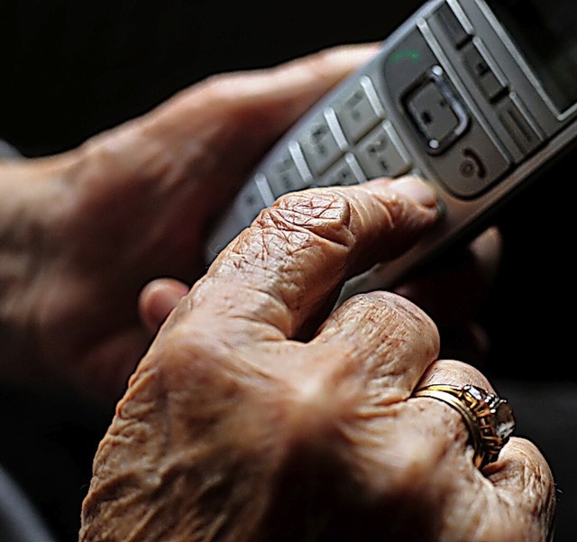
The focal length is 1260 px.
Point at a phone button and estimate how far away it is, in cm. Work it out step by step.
Location: (435, 110)
Edge pixels: (426, 70), (445, 148)
Size in pixels = sqrt((445 - 426)**2 + (148 - 70)**2) = 80 px
Actual size ~ 2.1 cm
Depth = focal length * actual size / size in pixels = 1260 * 2.1 / 80 = 33.1 cm
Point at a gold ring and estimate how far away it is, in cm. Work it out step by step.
Location: (478, 417)
Edge pixels: (434, 384), (505, 444)
Size in pixels = sqrt((505 - 434)**2 + (444 - 384)**2) = 93 px
Actual size ~ 1.9 cm
Depth = focal length * actual size / size in pixels = 1260 * 1.9 / 93 = 25.7 cm
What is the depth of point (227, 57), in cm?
47.9
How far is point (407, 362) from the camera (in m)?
0.263
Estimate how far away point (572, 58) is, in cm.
31.3
